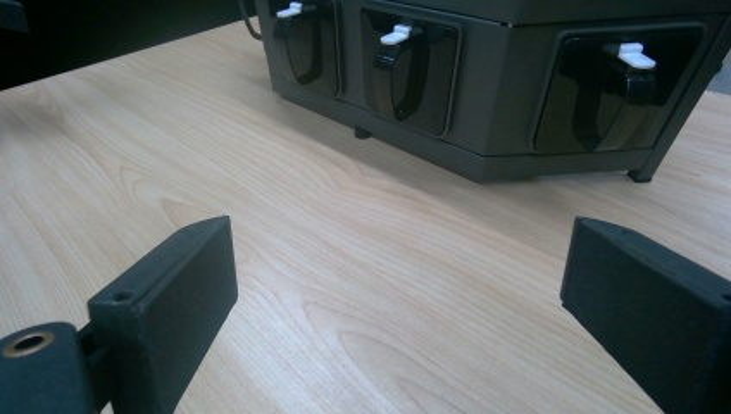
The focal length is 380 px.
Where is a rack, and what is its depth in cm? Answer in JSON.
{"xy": [518, 78], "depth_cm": 24.4}
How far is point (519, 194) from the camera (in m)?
0.302
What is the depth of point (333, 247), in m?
0.264
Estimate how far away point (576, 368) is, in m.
0.194
